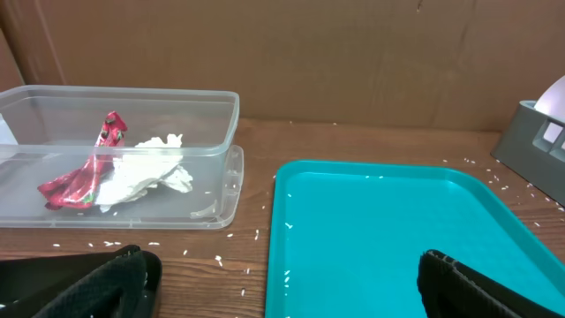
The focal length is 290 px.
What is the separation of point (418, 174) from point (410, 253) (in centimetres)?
16.8

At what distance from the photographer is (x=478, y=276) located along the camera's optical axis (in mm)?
73

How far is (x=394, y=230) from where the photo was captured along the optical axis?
0.34 m

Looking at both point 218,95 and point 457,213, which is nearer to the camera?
point 457,213

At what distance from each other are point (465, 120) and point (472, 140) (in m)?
0.06

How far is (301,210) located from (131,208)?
204 millimetres

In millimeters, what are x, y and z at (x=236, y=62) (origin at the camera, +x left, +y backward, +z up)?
(92, -555, 189)

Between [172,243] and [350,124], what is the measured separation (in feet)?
1.45

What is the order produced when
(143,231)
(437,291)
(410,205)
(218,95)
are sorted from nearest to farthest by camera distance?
(437,291), (143,231), (410,205), (218,95)

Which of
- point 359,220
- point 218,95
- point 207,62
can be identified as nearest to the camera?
point 359,220

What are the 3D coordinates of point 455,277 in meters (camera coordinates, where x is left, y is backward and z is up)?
(-0.046, -0.076, -0.031)

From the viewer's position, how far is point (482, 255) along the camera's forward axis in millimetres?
316

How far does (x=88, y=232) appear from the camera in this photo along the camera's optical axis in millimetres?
316

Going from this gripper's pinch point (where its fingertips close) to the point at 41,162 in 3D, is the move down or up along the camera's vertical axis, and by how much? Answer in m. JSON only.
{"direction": "up", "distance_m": 0.032}

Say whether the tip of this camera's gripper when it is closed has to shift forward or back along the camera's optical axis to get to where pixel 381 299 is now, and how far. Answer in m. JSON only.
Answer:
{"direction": "forward", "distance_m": 0.168}

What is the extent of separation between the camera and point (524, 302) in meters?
0.06

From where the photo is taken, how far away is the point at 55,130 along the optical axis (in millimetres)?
437

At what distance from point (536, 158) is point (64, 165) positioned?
64.3cm

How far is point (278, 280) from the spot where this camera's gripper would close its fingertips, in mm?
192

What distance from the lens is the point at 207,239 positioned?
1.039ft

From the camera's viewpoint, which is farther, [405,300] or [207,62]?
[207,62]

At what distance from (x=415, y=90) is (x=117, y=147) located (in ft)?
1.78

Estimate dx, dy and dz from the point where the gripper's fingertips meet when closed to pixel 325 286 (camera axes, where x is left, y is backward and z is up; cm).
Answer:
(-4.1, -17.7, -8.7)

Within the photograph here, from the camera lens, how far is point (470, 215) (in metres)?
0.38

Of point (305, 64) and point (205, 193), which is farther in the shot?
point (305, 64)

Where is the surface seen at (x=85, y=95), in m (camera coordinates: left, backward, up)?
(0.287, -0.411, 0.093)

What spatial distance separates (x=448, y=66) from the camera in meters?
0.56
